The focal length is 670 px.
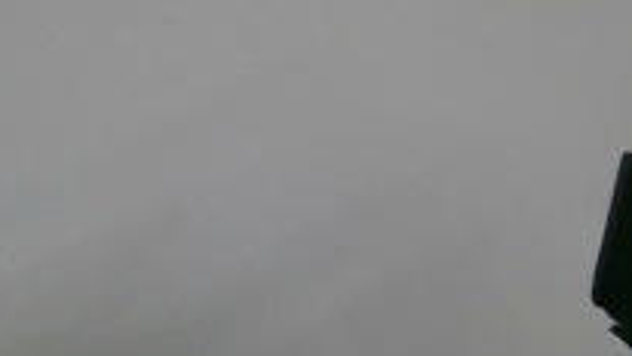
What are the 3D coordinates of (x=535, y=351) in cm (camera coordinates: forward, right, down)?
(17.8, 5.5, 4.4)

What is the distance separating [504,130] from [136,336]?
130 millimetres

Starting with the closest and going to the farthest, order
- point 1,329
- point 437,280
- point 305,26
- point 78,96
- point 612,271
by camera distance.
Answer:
point 612,271 < point 1,329 < point 437,280 < point 78,96 < point 305,26

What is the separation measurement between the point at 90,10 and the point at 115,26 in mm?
13

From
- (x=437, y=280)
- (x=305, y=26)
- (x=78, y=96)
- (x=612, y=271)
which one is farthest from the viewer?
(x=305, y=26)

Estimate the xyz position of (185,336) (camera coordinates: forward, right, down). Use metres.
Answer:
(0.168, -0.034, 0.040)

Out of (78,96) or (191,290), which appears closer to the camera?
(191,290)

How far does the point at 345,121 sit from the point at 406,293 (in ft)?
0.198

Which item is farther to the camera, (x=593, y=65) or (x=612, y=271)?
(x=593, y=65)

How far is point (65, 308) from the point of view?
167 millimetres

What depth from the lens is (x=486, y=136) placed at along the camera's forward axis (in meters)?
0.218

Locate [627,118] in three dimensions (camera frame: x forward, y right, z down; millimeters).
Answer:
(229, 99, -19)

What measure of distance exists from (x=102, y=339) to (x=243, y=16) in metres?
0.127

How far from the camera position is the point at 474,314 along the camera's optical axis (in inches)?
7.15

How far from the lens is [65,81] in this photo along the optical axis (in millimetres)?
212

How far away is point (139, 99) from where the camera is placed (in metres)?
0.211

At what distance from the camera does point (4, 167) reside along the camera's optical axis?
0.190 metres

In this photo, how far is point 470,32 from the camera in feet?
0.808

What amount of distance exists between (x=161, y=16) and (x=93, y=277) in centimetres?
10.5

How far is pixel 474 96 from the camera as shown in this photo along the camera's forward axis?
227 millimetres

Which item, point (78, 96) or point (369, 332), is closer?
point (369, 332)

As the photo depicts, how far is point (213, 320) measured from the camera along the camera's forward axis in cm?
17.1
